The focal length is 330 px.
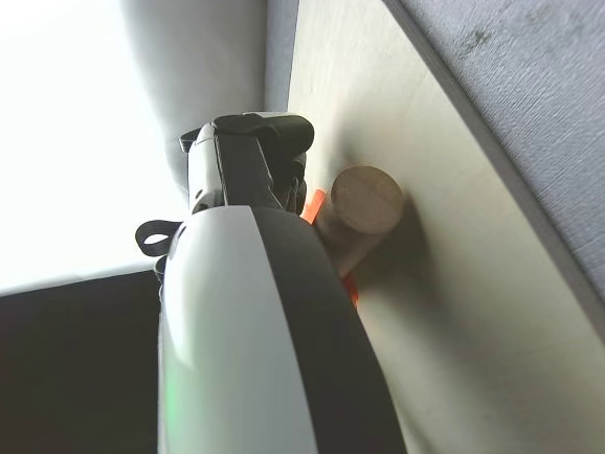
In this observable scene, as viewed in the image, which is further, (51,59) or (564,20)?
(51,59)

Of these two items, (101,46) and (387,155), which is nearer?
(387,155)

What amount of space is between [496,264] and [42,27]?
331 mm

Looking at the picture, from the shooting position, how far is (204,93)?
30.8 cm

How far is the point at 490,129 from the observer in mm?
87

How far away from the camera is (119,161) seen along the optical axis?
354 millimetres

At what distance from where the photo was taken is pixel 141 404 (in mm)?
606

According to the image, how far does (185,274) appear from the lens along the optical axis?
6.9 cm

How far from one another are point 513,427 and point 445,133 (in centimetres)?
8.6

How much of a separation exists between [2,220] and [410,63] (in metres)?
0.466

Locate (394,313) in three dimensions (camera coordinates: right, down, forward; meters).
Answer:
(0.040, 0.038, 0.140)

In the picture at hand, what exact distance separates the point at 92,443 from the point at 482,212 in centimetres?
77.7

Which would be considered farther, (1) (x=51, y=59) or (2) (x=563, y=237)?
(1) (x=51, y=59)

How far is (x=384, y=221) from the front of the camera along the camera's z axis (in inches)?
4.30

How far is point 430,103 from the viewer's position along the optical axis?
0.326ft

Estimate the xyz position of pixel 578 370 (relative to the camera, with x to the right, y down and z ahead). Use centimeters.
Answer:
(6.1, 3.1, 6.6)

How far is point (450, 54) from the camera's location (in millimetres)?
96

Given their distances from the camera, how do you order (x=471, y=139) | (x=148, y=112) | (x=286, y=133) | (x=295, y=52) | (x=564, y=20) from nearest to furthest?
(x=564, y=20) → (x=471, y=139) → (x=286, y=133) → (x=295, y=52) → (x=148, y=112)

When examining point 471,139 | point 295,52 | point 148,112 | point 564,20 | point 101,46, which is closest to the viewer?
point 564,20

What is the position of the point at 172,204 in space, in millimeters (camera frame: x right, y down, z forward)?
(-163, -27, 421)

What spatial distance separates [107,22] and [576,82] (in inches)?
11.66

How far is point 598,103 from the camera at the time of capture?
62 mm

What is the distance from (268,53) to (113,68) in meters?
0.126
